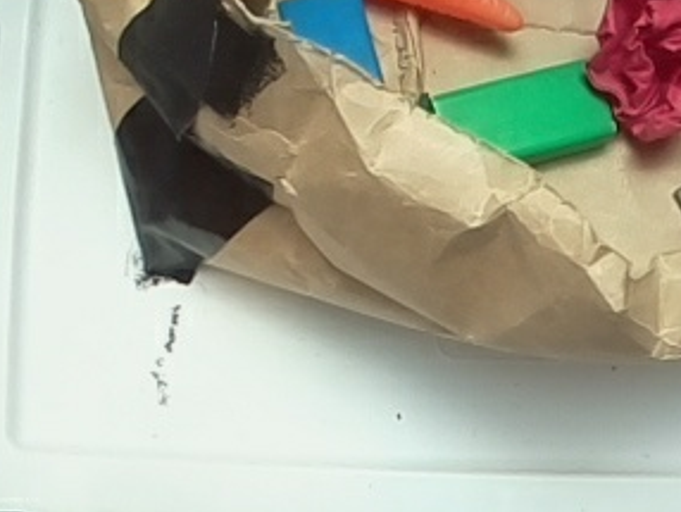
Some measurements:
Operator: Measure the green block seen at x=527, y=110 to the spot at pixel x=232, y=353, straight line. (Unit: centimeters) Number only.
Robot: 13.4
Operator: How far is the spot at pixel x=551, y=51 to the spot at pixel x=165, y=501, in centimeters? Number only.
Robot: 21.4
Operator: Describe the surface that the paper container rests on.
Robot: It rests on a smooth white surface with a slightly raised or recessed edge and a few dark marks.
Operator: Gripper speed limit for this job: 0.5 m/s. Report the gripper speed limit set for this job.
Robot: 0.5 m/s
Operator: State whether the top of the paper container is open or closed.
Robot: The top is open, so the things inside can be seen.
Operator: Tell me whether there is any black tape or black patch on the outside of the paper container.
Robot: Yes, there are black patches on its outer side.
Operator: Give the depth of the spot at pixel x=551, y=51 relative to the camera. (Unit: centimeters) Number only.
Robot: 29.5
